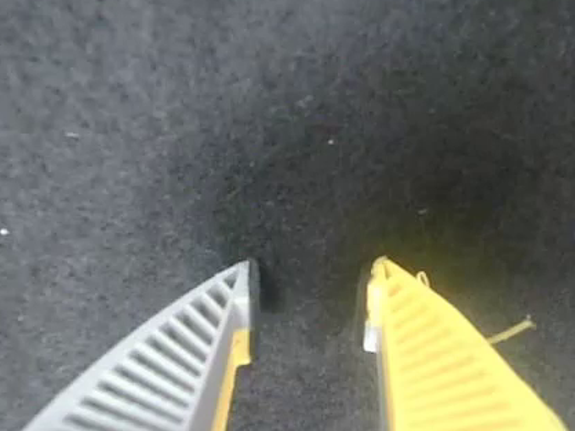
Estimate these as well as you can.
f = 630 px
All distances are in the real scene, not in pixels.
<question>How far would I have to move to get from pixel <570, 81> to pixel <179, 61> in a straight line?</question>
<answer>79 mm</answer>
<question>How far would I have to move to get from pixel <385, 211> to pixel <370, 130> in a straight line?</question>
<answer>20 mm</answer>
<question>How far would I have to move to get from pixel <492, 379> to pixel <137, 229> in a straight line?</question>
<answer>87 mm</answer>
